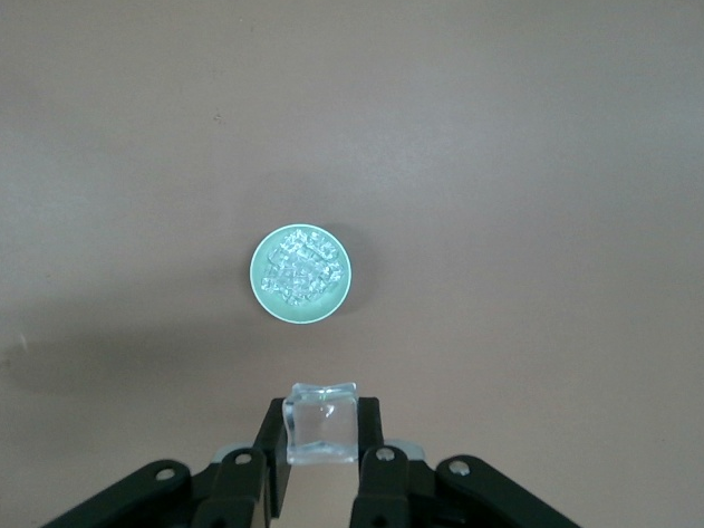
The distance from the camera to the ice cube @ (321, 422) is 0.144 metres.
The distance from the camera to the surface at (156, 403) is 0.647 metres.
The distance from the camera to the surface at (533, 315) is 0.644 metres.
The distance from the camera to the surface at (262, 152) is 0.600 metres.
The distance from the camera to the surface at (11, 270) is 0.613 metres.
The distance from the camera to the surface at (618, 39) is 0.592 metres.
